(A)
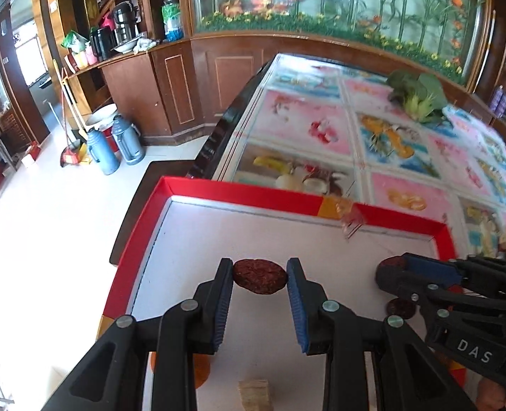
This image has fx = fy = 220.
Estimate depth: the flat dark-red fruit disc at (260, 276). 108mm.
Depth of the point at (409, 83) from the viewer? 261mm.
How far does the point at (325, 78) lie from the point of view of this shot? 380mm.
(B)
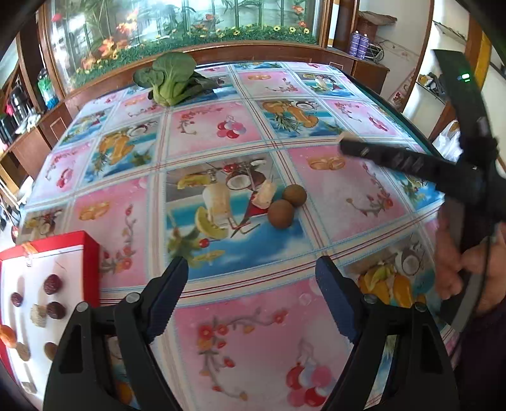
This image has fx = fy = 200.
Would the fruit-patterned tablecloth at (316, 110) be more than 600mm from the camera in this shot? No.
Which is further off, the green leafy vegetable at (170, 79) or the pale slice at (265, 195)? The green leafy vegetable.
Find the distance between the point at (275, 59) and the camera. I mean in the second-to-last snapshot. 424mm.
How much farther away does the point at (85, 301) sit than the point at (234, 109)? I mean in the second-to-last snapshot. 504mm.
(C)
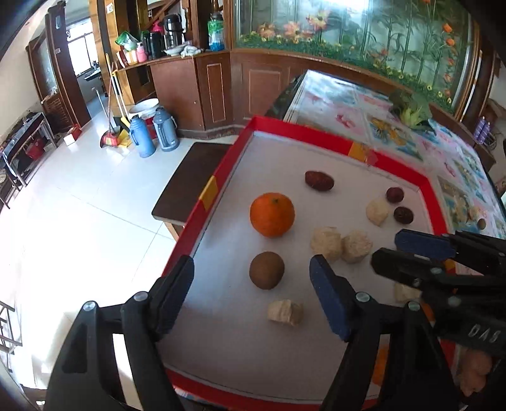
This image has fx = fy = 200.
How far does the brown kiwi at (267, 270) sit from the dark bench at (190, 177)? 516mm.
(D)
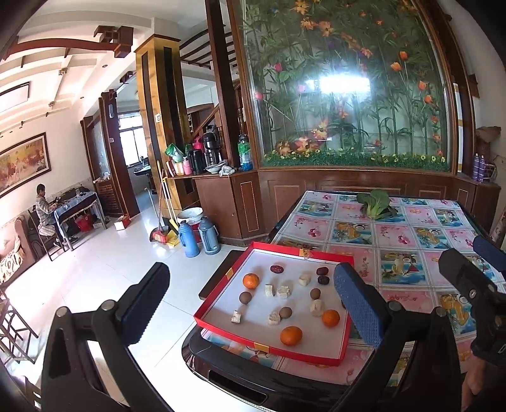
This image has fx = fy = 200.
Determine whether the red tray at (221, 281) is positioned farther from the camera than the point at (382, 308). Yes.
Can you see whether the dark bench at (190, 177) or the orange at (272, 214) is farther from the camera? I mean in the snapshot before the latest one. The dark bench.
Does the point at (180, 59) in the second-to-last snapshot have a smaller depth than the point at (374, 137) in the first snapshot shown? No.
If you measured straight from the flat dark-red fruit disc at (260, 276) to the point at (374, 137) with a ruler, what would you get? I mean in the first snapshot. 258mm.
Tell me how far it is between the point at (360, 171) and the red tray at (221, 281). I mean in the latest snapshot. 1327mm.
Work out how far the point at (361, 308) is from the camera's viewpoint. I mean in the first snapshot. 129mm.
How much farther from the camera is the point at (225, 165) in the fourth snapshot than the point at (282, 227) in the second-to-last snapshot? 1517mm.
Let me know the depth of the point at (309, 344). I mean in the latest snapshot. 246mm.
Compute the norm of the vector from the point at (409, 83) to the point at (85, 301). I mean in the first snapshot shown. 1453mm.
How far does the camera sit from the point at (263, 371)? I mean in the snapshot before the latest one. 94mm.
